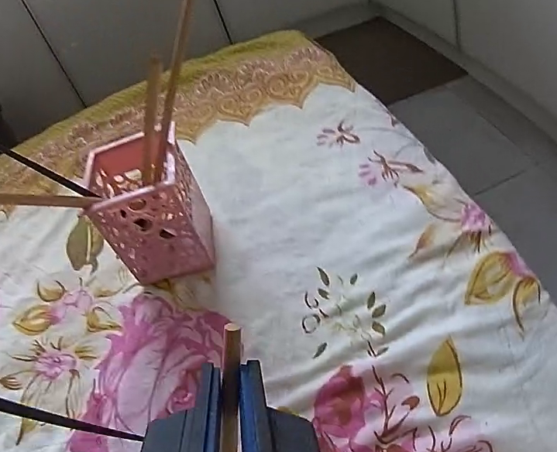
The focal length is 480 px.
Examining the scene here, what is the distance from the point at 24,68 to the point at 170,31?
36.8 centimetres

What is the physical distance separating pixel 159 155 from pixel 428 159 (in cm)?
23.9

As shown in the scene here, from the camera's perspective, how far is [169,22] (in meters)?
1.065

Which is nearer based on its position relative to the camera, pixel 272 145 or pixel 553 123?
pixel 272 145

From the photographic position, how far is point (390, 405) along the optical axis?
0.278 meters

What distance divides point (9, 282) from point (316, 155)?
0.337 meters

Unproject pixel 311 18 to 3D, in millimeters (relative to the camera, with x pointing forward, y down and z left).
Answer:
(1196, -557, -98)

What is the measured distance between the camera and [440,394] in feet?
0.896

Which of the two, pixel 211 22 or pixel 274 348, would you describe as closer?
pixel 274 348

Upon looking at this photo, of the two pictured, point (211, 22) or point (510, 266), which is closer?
point (510, 266)

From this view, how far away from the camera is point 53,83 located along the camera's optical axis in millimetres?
1045

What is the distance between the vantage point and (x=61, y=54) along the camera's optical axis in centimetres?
100.8

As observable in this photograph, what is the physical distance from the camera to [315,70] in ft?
1.790

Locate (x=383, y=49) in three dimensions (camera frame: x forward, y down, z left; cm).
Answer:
(116.3, -45.9, -27.9)

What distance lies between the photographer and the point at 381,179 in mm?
411

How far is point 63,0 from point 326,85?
0.762 m

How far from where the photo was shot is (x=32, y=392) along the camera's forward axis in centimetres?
34.5

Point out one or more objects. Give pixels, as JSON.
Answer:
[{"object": "black chopstick", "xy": [7, 405]}]
